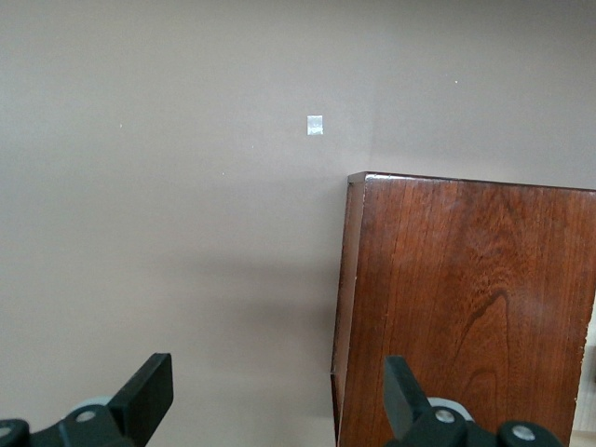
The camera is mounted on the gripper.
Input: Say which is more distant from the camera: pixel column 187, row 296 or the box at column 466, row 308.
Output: pixel column 187, row 296
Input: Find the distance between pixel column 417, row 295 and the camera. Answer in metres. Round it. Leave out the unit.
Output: 0.39
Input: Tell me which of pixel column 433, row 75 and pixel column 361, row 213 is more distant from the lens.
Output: pixel column 433, row 75
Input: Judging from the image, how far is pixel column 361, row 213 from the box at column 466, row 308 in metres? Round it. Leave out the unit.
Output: 0.15
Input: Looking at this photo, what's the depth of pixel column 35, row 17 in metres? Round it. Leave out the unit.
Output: 0.56
